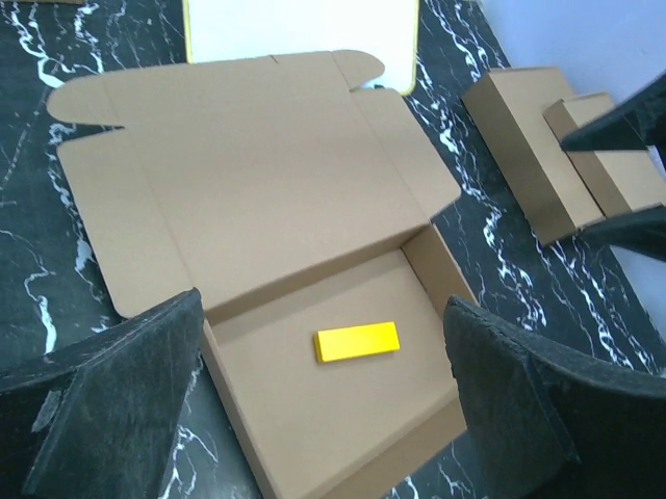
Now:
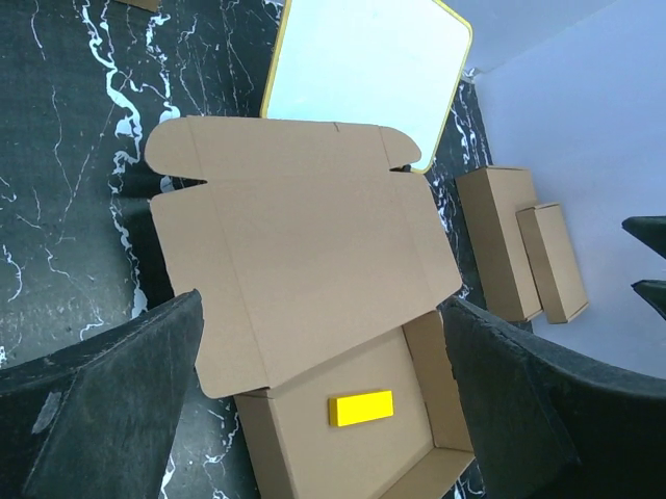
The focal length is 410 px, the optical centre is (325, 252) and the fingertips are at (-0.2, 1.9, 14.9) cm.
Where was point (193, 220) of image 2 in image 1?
[107, 161]
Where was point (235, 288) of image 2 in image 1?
[159, 217]
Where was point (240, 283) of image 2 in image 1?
[165, 212]
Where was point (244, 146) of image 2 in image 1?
[164, 90]
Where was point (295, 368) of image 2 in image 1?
[235, 288]
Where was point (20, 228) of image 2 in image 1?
out of view
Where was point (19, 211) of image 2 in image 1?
out of view
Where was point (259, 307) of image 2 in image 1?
[189, 233]
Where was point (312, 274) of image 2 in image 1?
[254, 198]
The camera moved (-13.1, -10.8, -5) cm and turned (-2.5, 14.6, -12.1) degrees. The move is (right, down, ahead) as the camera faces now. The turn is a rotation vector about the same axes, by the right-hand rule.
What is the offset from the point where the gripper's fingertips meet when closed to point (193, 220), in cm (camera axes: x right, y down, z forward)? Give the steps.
Same point in image 1: (107, 161)
Lens distortion: small
Without the rotation = (107, 161) rotated by (2.5, -14.6, 12.1) degrees = (-22, 57)
Disparity in x = -22 - 193 = -215 px
Pixels from centre = -22 - 325 = -347 px
Depth = (focal length · move right - pixels from centre · move ahead) / disparity = (410 · (-13.1) - (-347) · (-5)) / (-215) = (-5371 - 1735) / (-215) = -7106 / (-215) = 33.1 cm
Right of the camera = (x - centre x) · depth / focal length = (193 - 325) · 33.1 / 410 = -10.7 cm
Down from the camera = (y - centre y) · depth / focal length = (220 - 252) · 33.1 / 410 = -2.6 cm
From the fingertips = (right, down, depth) - fingertips = (-10.7, -2.6, 33.1) - (-0.2, 1.9, 14.9) = (-10.5, -4.5, 18.2) cm
Would the fingertips close on that exact spot? no
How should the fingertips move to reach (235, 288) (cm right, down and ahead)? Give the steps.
Same point in image 1: (159, 217)
Lens distortion: small
Without the rotation = (159, 217) rotated by (2.5, -14.6, 12.1) degrees = (35, 140)
Disparity in x = 35 - 235 = -200 px
Pixels from centre = 35 - 325 = -290 px
Depth = (focal length · move right - pixels from centre · move ahead) / disparity = (410 · (-13.1) - (-290) · (-5)) / (-200) = (-5371 - 1450) / (-200) = -6821 / (-200) = 34.1 cm
Right of the camera = (x - centre x) · depth / focal length = (235 - 325) · 34.1 / 410 = -7.5 cm
Down from the camera = (y - centre y) · depth / focal length = (288 - 252) · 34.1 / 410 = 3.0 cm
From the fingertips = (right, down, depth) - fingertips = (-7.5, 3.0, 34.1) - (-0.2, 1.9, 14.9) = (-7.3, 1.1, 19.2) cm
Would the fingertips close on that exact spot? no
